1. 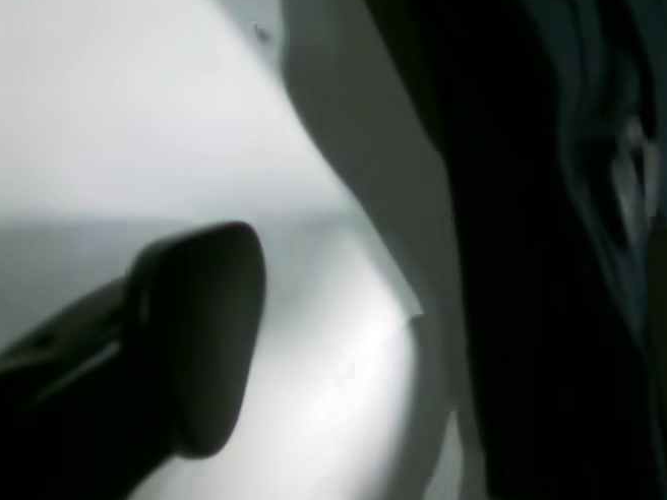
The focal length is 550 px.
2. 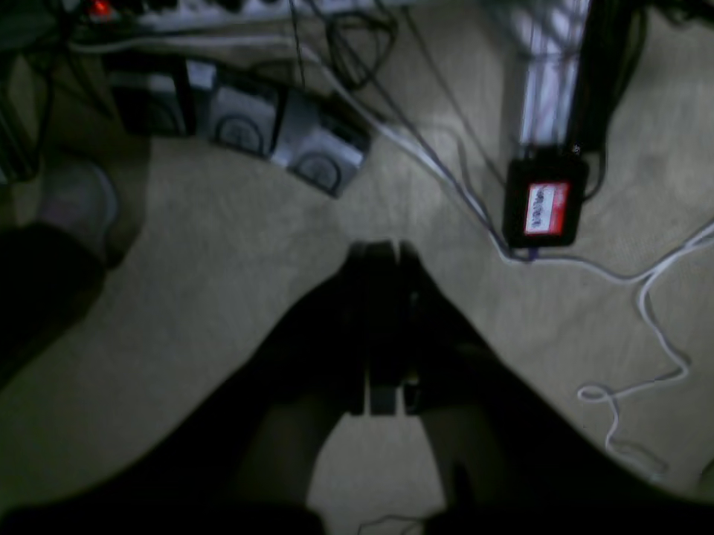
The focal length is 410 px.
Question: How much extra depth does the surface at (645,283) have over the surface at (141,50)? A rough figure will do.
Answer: 13 centimetres

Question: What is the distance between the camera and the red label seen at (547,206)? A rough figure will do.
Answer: 53 centimetres

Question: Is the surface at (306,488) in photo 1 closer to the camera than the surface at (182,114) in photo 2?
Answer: yes

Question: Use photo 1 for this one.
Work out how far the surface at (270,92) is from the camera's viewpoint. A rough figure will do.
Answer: 15 centimetres

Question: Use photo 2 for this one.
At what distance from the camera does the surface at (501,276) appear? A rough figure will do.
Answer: 71 centimetres

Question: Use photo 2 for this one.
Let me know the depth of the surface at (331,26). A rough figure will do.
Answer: 53 centimetres

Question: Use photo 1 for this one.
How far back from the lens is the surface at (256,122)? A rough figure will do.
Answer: 15 centimetres

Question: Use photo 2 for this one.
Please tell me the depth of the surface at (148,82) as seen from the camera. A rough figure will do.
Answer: 55 centimetres

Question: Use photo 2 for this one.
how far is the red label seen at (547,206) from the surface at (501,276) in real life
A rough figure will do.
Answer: 21 centimetres

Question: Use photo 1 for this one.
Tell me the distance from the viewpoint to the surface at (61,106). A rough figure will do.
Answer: 13 centimetres

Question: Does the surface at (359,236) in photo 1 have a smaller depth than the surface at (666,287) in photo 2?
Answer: yes

